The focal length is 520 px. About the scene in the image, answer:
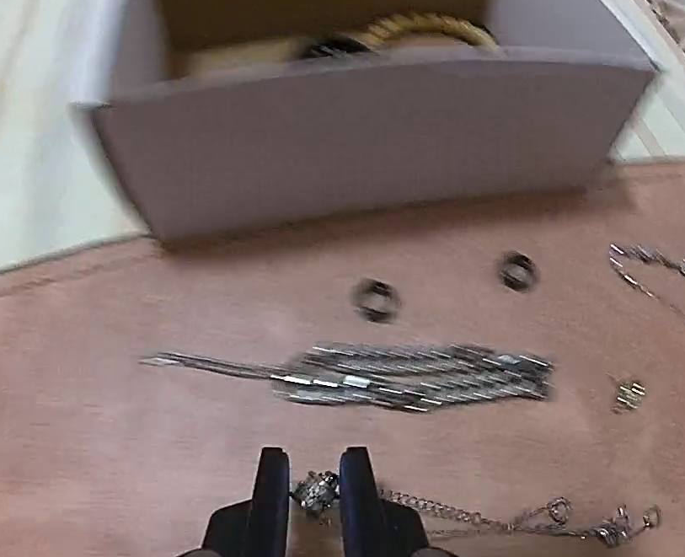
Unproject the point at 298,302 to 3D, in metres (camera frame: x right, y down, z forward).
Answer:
(-0.015, 0.008, 0.172)

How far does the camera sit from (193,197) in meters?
0.162

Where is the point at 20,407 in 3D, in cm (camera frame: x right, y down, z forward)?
(-11.0, 4.2, 14.9)

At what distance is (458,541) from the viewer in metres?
0.136

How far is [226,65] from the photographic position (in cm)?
22.7

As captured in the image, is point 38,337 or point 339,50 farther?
point 339,50

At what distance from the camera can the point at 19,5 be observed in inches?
10.75

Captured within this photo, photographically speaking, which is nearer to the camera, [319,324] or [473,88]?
[473,88]

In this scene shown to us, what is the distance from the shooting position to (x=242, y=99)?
13.0 centimetres

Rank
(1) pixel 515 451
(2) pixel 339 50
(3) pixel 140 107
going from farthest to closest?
(2) pixel 339 50, (1) pixel 515 451, (3) pixel 140 107

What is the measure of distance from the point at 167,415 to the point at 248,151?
8.5 centimetres

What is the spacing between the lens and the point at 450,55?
131mm

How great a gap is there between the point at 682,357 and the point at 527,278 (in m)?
0.072

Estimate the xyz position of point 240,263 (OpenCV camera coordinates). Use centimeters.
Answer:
(-3.5, -0.6, 17.8)

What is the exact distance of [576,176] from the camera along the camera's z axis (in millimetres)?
193

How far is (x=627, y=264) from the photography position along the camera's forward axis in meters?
0.186

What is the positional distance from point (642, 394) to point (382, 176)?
0.121 m

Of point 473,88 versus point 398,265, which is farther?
point 398,265

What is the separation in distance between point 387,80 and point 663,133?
0.184 m

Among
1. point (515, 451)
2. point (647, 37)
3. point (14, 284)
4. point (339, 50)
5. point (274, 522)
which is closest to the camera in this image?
point (274, 522)

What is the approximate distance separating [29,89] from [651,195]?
1.026 feet

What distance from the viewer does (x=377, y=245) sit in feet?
0.602

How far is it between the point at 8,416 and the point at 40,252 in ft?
0.217
